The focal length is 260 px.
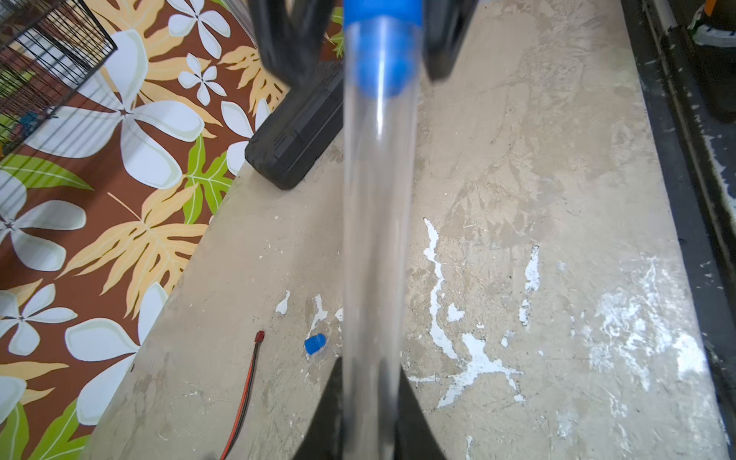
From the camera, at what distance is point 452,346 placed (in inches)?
9.05

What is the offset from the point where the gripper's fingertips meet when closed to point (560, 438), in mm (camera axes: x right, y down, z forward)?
(130, 83, 77)

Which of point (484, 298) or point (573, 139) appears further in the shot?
point (573, 139)

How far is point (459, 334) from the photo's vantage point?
0.760 ft

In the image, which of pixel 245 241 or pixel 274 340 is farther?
pixel 245 241

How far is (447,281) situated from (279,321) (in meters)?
0.22

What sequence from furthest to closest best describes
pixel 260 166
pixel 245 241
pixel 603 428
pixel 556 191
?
pixel 245 241 → pixel 260 166 → pixel 556 191 → pixel 603 428

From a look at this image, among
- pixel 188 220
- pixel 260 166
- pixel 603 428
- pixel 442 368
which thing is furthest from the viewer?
pixel 188 220

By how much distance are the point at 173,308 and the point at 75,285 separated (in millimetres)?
142

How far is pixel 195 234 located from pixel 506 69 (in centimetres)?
65.1

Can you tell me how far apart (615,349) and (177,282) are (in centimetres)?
65.7

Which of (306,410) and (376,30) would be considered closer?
(376,30)

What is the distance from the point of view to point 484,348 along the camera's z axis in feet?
0.71

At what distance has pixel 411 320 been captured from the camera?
258 mm

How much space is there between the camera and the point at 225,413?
31.3 centimetres

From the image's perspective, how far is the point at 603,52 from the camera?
0.30 metres

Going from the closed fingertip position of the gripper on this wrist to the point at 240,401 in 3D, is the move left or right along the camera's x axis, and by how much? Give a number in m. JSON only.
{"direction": "left", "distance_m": 0.152}

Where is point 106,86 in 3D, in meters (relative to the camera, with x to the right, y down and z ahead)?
(-0.459, -0.231, 0.454)

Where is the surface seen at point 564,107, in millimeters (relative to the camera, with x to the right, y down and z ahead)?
(220, -123, 286)

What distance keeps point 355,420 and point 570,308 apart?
8.41 inches

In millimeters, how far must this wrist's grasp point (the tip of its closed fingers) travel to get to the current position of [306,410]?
221

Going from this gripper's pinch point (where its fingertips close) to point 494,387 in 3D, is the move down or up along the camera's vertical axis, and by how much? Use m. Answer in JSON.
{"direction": "down", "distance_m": 0.067}

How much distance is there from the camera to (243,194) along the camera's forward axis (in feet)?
1.85

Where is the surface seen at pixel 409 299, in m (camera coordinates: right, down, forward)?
(0.044, 0.071, 0.268)

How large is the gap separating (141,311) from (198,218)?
19.7cm

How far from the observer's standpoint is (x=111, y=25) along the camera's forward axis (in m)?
0.46

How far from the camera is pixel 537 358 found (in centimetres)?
19.8
